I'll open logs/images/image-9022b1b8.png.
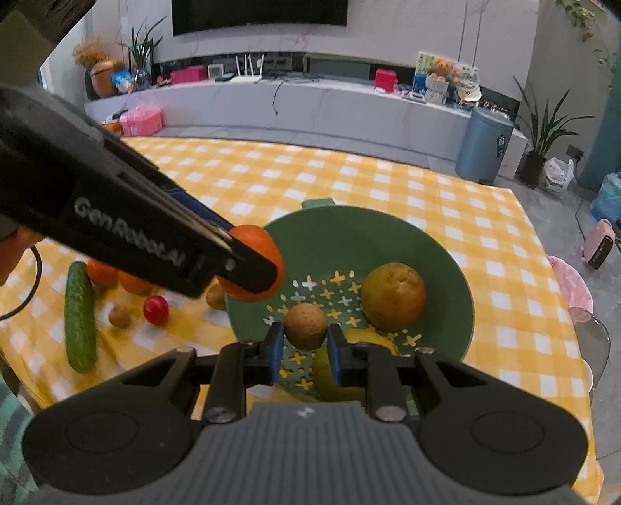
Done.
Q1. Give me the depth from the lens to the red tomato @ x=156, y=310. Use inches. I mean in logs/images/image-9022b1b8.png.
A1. 10.3 in.

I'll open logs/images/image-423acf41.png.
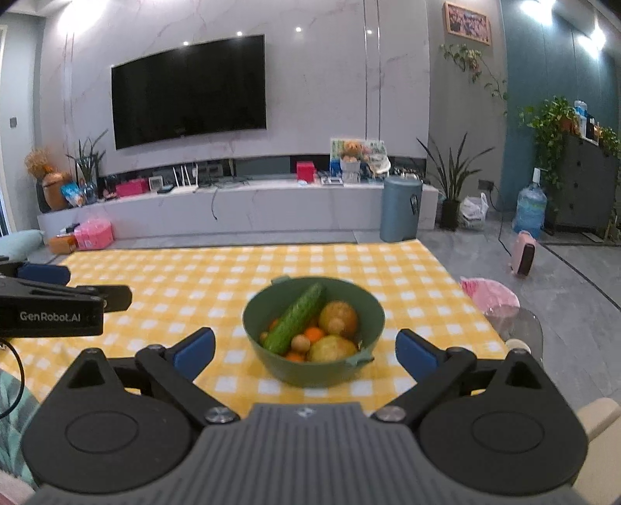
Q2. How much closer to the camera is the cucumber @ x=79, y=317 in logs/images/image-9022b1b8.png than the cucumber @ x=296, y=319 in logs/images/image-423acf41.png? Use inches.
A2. 6.8 in.

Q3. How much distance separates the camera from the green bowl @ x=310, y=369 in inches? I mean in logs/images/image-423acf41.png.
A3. 12.5 in.

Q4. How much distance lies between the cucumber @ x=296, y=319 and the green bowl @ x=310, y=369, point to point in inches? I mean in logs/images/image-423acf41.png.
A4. 3.8 in.

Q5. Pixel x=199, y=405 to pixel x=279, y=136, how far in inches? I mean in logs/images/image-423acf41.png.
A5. 81.6 in.

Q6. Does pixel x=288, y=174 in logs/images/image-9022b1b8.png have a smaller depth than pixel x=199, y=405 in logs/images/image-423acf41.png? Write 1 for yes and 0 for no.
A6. 0

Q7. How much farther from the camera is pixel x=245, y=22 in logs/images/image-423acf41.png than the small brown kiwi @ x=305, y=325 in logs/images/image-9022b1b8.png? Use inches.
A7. 53.2 in.

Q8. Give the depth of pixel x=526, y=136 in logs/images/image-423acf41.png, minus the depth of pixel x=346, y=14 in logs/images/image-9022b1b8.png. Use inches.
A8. 24.9 in.

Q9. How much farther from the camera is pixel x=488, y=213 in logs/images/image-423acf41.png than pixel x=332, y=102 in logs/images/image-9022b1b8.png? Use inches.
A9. 27.6 in.

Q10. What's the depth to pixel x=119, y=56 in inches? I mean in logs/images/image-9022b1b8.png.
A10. 62.8 in.

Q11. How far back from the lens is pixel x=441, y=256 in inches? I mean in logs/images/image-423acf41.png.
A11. 64.2 in.

